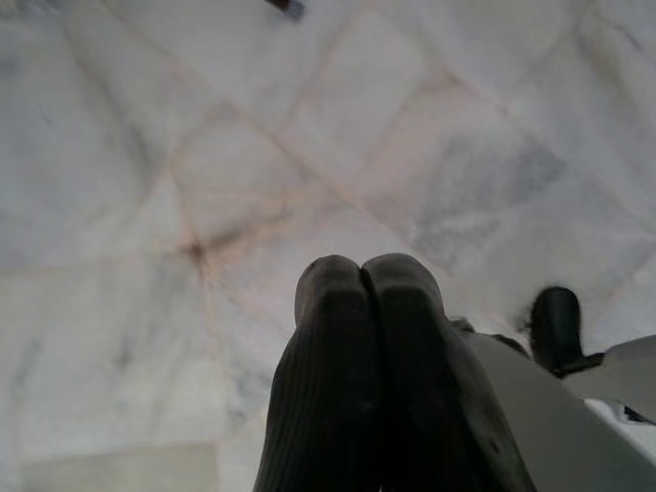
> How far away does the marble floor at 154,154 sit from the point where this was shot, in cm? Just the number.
66.3
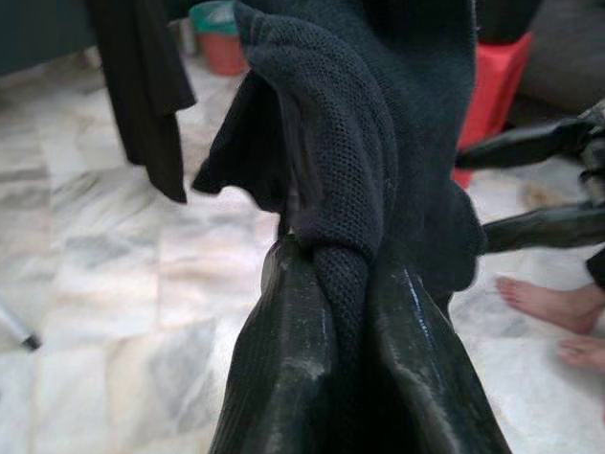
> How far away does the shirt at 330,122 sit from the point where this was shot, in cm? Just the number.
7.5
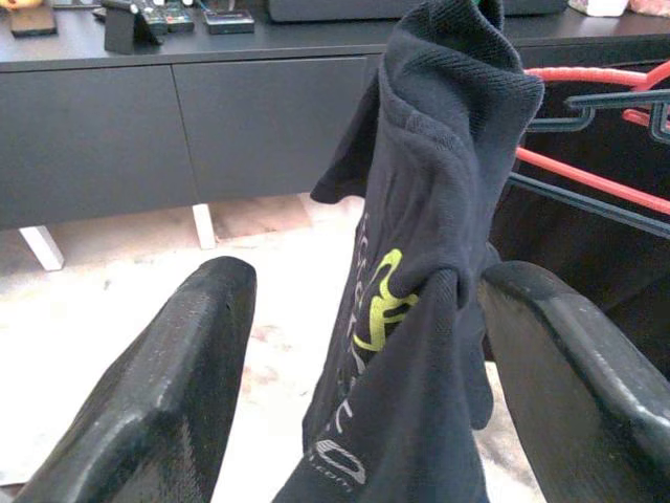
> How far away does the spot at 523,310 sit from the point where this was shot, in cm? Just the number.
7.9
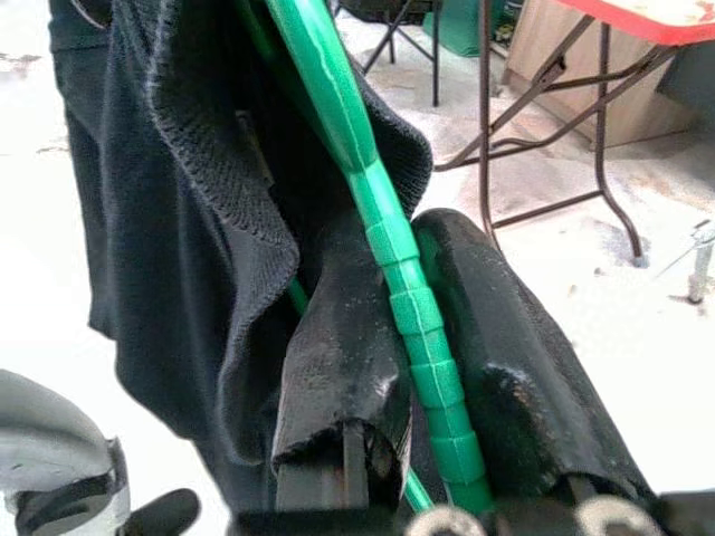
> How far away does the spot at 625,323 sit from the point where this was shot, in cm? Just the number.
102.0
